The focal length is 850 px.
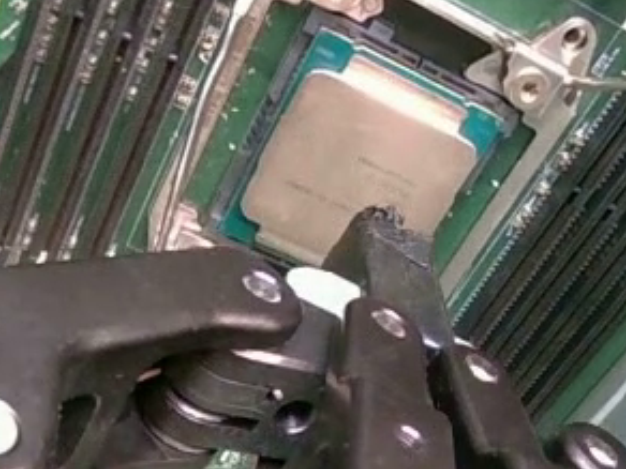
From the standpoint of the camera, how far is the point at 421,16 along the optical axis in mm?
180

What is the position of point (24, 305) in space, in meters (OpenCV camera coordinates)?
(-0.029, 0.007, 0.086)

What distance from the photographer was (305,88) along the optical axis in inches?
7.10

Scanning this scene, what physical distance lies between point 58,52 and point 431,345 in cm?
10.3

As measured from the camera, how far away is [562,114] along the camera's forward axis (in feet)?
0.63

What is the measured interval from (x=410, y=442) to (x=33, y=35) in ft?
0.41

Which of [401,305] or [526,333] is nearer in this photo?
[401,305]

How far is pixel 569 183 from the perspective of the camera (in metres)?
0.20

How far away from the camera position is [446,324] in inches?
5.43

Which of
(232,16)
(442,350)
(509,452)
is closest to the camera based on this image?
(509,452)

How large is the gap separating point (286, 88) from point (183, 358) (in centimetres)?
9.3

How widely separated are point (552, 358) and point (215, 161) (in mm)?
102

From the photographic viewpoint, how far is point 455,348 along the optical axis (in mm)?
131

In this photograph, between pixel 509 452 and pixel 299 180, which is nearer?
pixel 509 452

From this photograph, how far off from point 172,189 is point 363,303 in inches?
3.40

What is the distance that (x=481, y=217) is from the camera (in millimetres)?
203

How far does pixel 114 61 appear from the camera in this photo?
0.597 feet

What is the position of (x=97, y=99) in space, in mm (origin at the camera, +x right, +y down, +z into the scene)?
(-46, -29, 186)

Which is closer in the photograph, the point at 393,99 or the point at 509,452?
the point at 509,452

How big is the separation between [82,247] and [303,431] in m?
0.11

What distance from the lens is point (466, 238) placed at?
0.679ft

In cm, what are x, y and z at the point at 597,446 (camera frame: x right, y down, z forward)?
(4.1, 3.1, 12.0)

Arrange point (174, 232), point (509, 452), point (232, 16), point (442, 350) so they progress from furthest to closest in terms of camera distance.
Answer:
point (174, 232)
point (232, 16)
point (442, 350)
point (509, 452)
